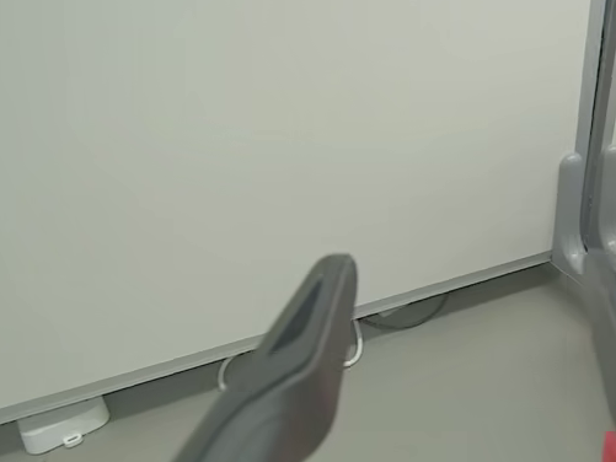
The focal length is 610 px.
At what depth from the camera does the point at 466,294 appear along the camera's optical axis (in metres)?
0.96

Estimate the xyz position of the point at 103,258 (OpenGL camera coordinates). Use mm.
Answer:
(-210, -29, -729)

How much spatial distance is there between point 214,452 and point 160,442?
0.78 metres

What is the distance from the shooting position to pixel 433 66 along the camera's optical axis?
71.2cm

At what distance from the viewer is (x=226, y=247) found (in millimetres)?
759

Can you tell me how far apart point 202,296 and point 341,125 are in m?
0.26

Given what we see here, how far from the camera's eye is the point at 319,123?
71.3 centimetres

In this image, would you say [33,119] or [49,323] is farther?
[49,323]

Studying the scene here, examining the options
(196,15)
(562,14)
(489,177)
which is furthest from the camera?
(489,177)

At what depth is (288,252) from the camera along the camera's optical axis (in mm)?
782

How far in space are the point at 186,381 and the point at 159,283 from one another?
19.7 centimetres

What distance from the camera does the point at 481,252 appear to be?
0.86m

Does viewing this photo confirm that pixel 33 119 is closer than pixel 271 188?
Yes

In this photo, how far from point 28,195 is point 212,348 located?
27.3 centimetres

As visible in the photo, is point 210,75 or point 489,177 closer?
point 210,75

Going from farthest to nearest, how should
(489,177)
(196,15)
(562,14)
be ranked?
(489,177)
(562,14)
(196,15)

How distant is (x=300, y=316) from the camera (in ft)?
0.31

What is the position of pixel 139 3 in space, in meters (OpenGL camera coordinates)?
(-0.151, 0.213, -0.619)

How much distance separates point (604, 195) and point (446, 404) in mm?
412

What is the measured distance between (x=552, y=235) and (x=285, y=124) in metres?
0.46

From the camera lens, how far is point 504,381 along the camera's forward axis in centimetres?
78.3

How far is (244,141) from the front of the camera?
704 millimetres

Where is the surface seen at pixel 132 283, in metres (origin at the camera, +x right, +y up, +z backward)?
(-0.188, -0.058, -0.750)
